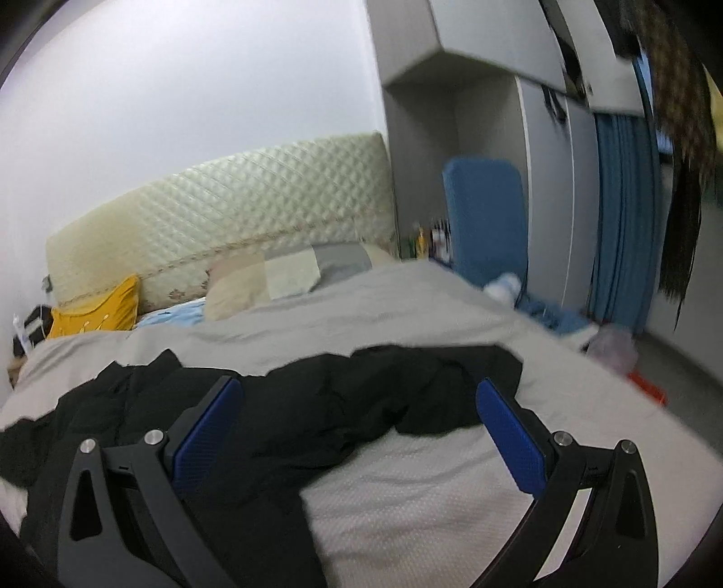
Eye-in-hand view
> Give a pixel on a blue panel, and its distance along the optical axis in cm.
<485, 216>, 81 cm
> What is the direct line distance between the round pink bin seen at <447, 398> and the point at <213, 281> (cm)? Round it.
no round pink bin in this image
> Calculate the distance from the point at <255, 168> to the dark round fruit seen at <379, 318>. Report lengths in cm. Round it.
not found
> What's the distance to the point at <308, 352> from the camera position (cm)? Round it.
53
